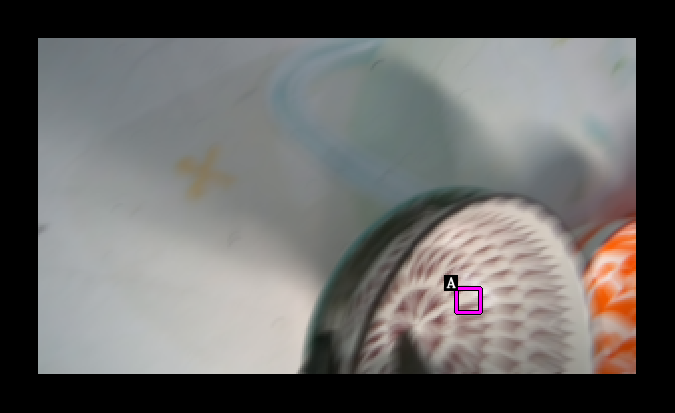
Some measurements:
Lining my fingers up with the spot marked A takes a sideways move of 5.5 centimetres to the right.
